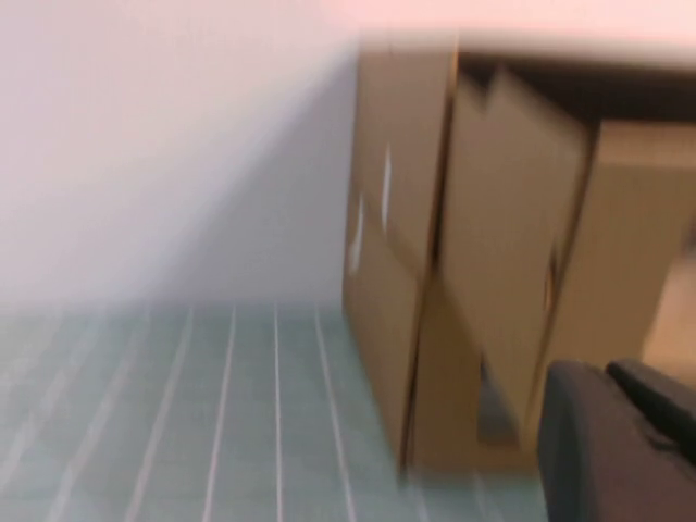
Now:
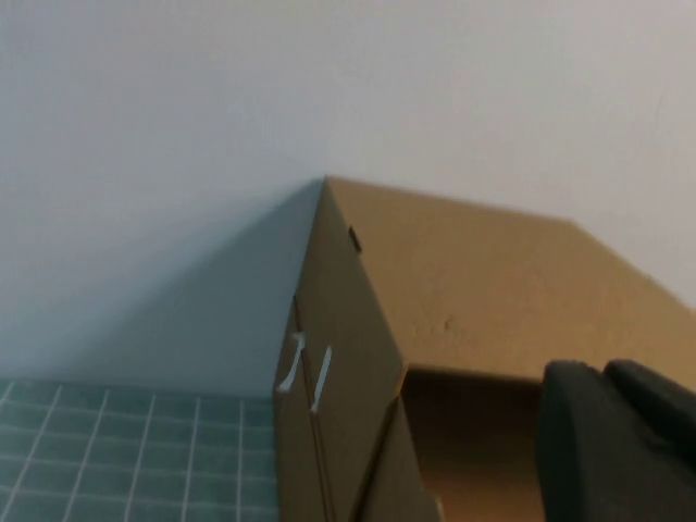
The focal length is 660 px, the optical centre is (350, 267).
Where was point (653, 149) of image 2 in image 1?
out of view
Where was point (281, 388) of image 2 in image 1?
[351, 270]
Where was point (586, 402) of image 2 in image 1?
on the gripper
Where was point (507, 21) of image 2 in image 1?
out of view
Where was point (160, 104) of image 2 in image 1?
out of view
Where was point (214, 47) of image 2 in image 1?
out of view
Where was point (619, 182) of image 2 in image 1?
out of view
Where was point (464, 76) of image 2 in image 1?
out of view
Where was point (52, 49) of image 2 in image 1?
out of view
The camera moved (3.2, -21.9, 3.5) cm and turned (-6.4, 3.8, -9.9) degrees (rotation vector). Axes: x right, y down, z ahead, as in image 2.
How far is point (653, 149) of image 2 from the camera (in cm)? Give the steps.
Same point in image 1: out of view, so can't triangulate
Estimated depth: about 69.2 cm
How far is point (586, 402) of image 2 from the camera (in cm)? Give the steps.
Same point in image 1: it moves with the camera, so can't triangulate
Estimated depth: about 9.8 cm
